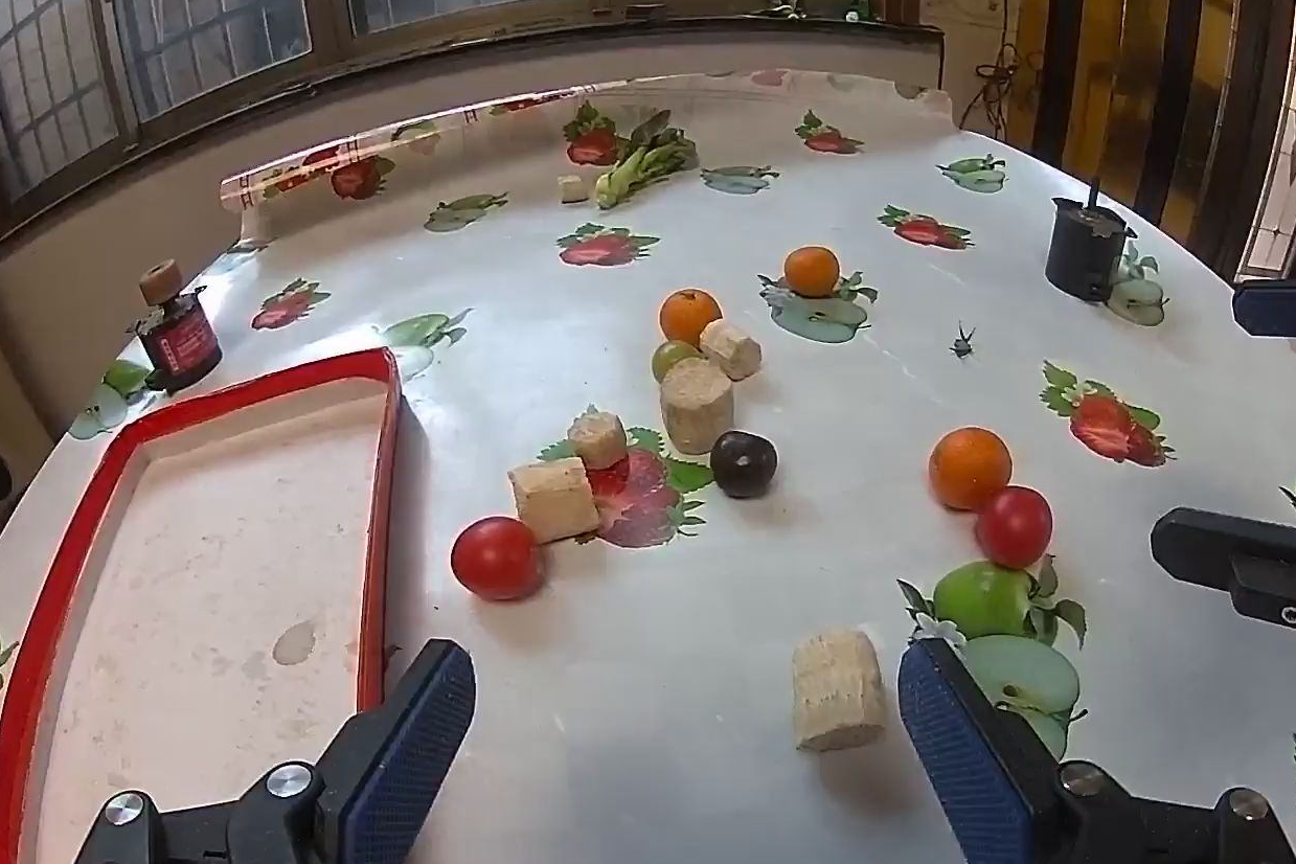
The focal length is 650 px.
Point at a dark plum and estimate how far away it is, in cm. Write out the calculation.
Position in the image: (744, 463)
Opposite edges: (709, 455), (774, 476)
Span in pixels = sqrt((774 - 709)^2 + (476 - 455)^2) = 68 px
True span: about 2.9 cm
Depth = focal length * true span / span in pixels = 650 * 2.9 / 68 = 27.7 cm
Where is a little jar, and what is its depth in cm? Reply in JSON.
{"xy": [181, 333], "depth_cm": 35.8}
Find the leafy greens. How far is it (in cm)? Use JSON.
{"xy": [644, 160], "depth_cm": 56.4}
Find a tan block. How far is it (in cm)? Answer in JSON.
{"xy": [555, 500], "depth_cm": 25.0}
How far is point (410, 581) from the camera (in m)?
0.248
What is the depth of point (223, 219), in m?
1.199
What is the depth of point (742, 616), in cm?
23.3
